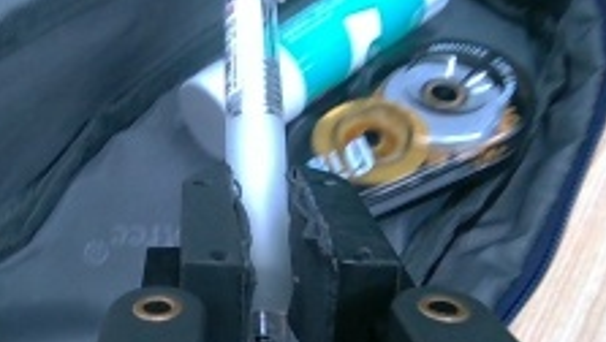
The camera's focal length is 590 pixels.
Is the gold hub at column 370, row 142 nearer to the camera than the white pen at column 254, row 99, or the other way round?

The white pen.

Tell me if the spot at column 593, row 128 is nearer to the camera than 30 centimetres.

Yes.

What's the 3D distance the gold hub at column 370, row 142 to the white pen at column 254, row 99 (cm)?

Approximately 6.1 centimetres.

